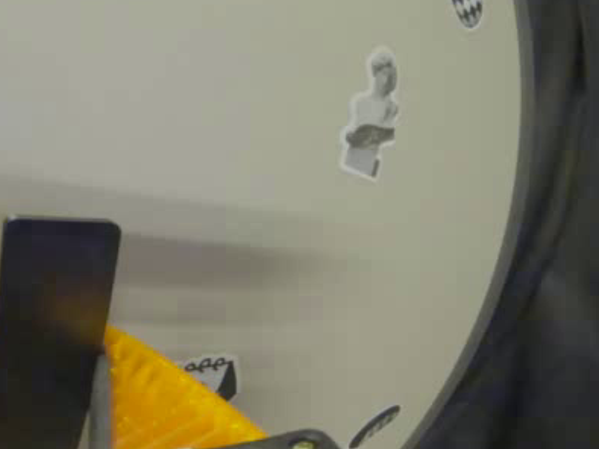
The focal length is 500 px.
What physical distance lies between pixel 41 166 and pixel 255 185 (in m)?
0.078

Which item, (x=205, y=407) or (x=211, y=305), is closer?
(x=205, y=407)

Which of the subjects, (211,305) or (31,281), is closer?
(31,281)

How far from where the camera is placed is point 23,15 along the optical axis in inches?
4.66

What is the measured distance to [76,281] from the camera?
0.381 ft

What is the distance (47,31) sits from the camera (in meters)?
0.124

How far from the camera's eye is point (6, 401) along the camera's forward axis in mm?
112

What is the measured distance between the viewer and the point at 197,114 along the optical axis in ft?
0.527

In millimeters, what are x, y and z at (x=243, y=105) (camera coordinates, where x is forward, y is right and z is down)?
(171, -19, -47)

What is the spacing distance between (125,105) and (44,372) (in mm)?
96

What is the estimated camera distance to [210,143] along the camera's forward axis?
0.166 metres

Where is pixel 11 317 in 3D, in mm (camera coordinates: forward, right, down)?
(109, -69, 30)

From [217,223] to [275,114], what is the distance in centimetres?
5.0

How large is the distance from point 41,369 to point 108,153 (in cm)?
7.8

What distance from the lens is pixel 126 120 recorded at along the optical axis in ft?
0.479

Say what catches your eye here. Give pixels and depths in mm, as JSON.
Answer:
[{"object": "pale cabinet door", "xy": [216, 176], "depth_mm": 170}, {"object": "dark flat handle", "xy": [49, 358], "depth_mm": 117}]

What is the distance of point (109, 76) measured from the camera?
13.9 centimetres
